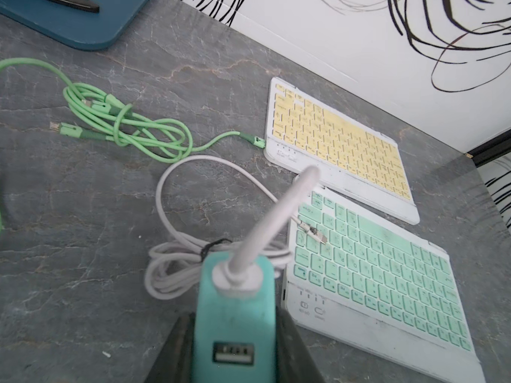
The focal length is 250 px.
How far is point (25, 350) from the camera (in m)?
0.142
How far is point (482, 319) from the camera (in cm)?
31.5
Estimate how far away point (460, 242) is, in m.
0.374
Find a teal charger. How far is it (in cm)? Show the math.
Position in the image: (234, 338)
Edges: (195, 324), (275, 329)
Span in the image = √((275 − 195)² + (329 − 324)²) = 80 px
Physical span ≈ 2.5 cm
Distance from the camera = focal length × physical span / span in the image = 250 × 2.5 / 80 = 7.8 cm
